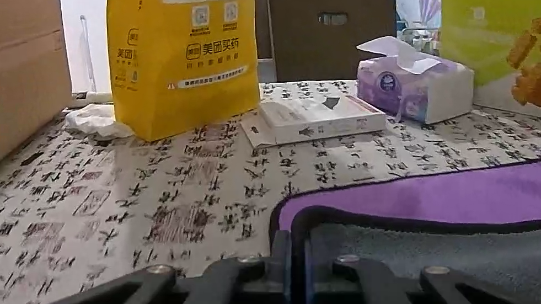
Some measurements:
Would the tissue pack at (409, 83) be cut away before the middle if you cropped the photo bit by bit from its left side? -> no
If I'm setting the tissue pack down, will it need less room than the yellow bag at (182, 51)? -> yes
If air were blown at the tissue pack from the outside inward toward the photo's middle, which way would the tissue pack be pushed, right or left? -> left
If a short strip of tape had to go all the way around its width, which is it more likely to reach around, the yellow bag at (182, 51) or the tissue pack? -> the tissue pack
